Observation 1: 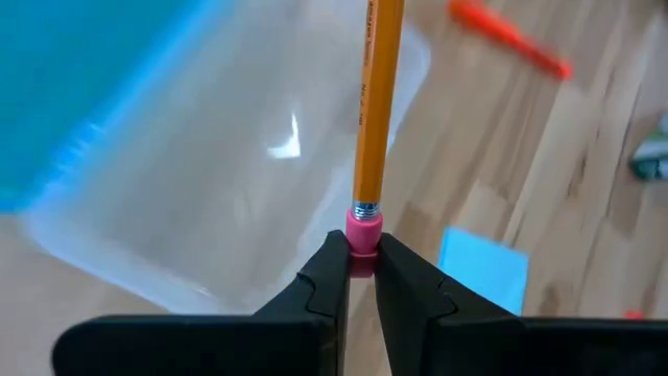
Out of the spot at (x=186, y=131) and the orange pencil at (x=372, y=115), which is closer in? the orange pencil at (x=372, y=115)
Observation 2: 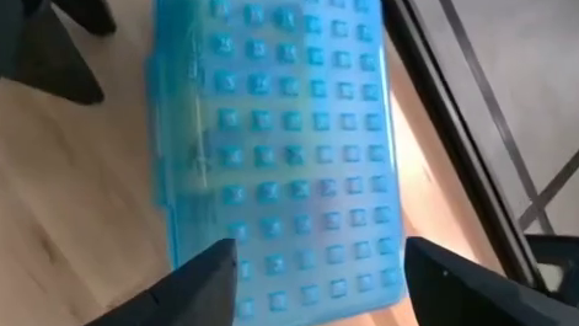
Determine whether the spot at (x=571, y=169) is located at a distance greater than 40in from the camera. yes
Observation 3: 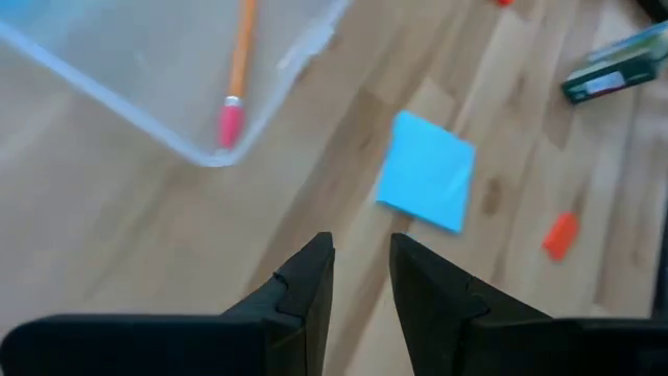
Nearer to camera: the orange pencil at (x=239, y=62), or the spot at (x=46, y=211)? the spot at (x=46, y=211)
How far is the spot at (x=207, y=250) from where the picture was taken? approx. 8in
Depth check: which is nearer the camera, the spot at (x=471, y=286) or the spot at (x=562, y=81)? the spot at (x=471, y=286)
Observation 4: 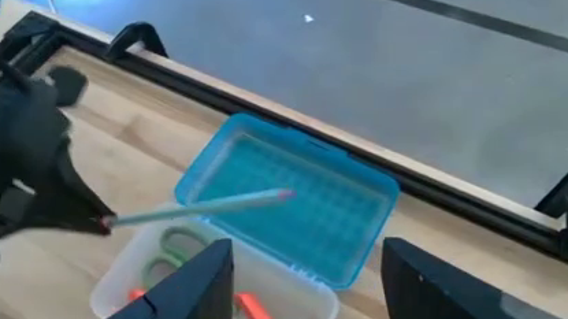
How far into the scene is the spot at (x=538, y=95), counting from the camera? approx. 64in
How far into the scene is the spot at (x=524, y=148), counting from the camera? approx. 60in
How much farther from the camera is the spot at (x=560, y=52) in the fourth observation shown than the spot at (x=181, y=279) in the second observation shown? 65in
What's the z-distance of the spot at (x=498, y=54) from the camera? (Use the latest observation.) approx. 69in
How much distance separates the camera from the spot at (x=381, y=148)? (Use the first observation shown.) approx. 4in
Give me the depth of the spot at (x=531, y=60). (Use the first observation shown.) approx. 12in
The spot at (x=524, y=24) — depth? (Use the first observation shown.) approx. 12in
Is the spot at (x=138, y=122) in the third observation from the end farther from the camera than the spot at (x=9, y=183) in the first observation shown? yes
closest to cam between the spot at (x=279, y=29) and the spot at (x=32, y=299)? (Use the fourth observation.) the spot at (x=32, y=299)
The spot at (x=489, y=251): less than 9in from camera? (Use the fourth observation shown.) no
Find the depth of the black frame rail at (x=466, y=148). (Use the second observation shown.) approx. 13in
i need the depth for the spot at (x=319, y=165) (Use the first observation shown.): approx. 9in
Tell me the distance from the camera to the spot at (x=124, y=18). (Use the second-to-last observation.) approx. 8in
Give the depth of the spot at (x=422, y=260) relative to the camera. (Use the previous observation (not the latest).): approx. 3in
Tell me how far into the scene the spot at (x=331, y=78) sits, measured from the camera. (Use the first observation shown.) approx. 9in
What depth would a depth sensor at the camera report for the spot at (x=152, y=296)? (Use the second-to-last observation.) approx. 7in
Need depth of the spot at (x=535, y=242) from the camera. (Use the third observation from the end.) approx. 16in
